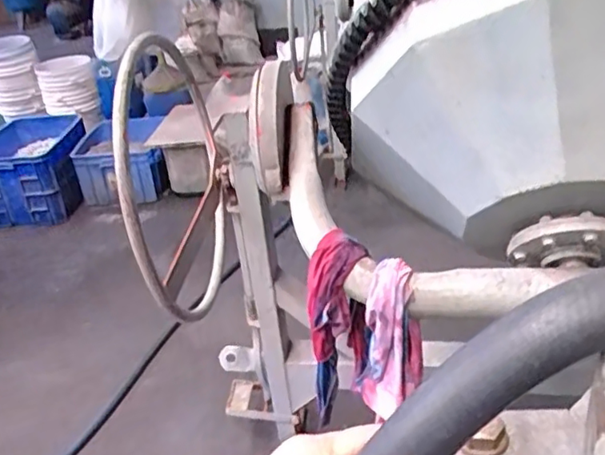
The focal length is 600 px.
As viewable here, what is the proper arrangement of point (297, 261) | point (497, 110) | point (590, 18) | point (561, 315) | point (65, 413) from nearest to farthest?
1. point (561, 315)
2. point (590, 18)
3. point (497, 110)
4. point (297, 261)
5. point (65, 413)

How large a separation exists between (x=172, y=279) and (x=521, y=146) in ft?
2.214

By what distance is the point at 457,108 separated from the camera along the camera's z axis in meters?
0.985

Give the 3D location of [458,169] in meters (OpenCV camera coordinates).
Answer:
(0.268, -0.099, 1.021)

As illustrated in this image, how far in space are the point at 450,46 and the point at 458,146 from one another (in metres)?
0.166

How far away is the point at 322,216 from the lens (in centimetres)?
117.1

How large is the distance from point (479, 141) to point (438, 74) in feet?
0.425

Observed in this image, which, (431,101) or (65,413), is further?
(65,413)

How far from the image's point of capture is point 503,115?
0.954 metres

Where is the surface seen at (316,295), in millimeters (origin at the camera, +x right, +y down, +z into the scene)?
(25, 124, 1081)

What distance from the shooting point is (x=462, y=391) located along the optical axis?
0.193 meters

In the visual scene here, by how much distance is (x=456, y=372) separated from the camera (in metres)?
0.196

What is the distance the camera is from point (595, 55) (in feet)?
2.876

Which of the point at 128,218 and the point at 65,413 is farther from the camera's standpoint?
the point at 65,413

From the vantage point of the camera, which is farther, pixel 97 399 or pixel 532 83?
pixel 97 399

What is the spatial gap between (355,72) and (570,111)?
417mm

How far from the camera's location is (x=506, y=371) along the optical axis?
0.613 feet

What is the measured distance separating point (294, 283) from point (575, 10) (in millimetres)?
859

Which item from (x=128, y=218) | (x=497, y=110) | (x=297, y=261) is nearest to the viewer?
(x=497, y=110)

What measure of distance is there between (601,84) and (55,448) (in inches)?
70.36

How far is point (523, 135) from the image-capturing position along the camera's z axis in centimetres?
94.8

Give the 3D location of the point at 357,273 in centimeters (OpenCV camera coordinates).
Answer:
(9.6, 8.1, 104.7)

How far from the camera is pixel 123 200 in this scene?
107.0 cm
